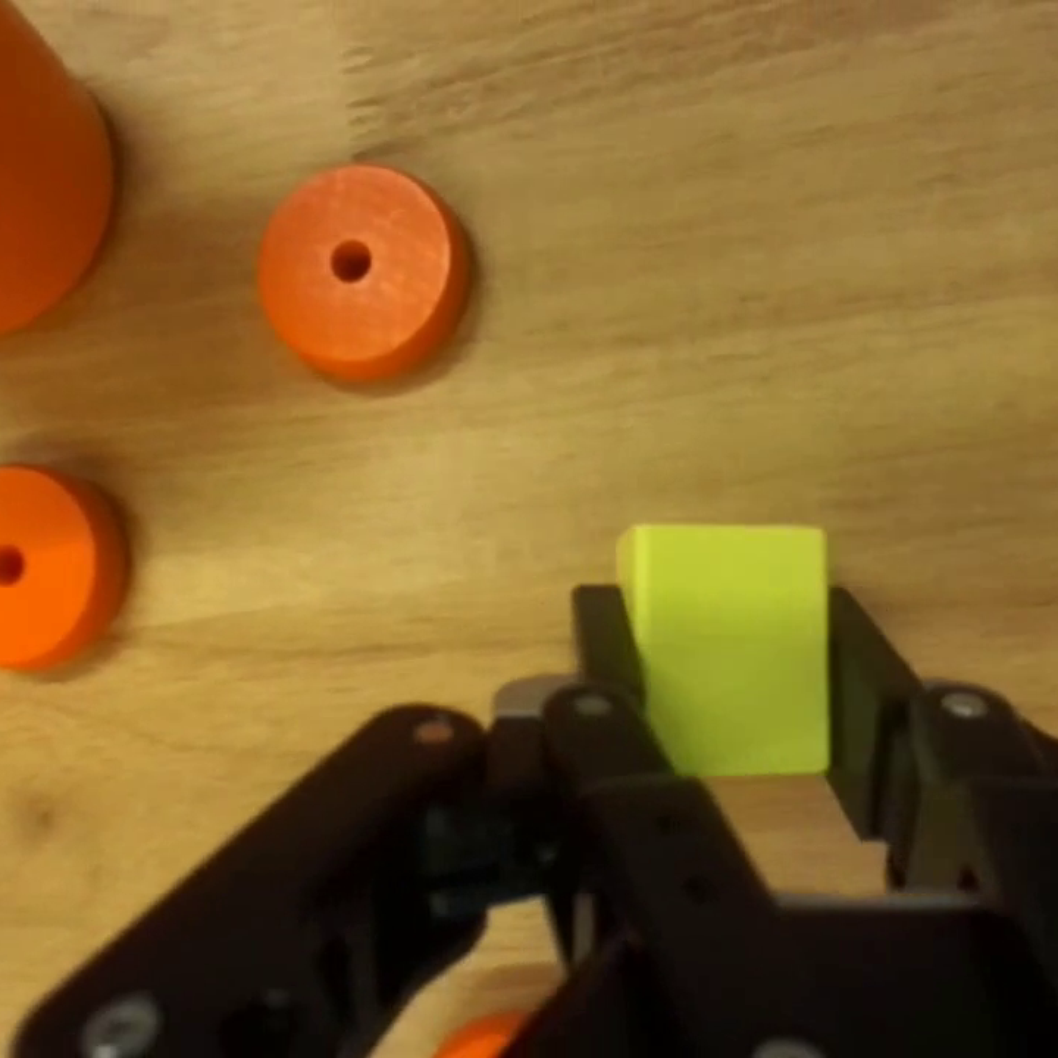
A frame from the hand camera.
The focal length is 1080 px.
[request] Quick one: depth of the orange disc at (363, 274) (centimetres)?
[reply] 19.1 cm or so.
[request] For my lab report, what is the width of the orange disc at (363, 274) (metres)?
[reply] 0.036 m, roughly.
